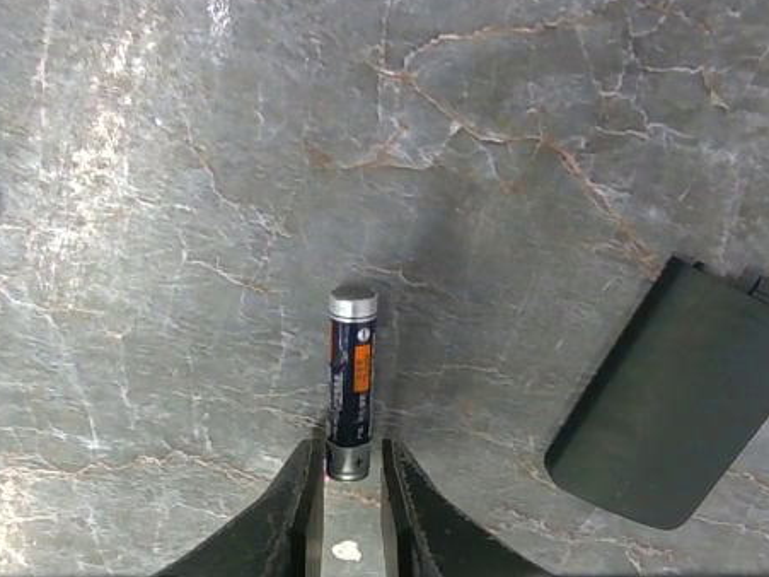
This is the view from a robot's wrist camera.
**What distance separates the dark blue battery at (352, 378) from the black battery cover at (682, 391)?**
approximately 7.2 cm

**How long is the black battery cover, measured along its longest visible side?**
approximately 6.1 cm

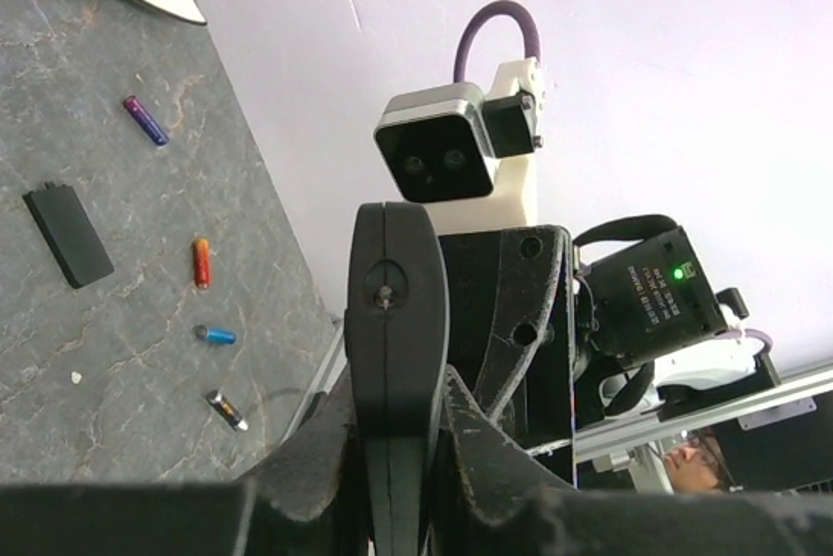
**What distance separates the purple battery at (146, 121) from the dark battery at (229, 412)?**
approximately 23.5 cm

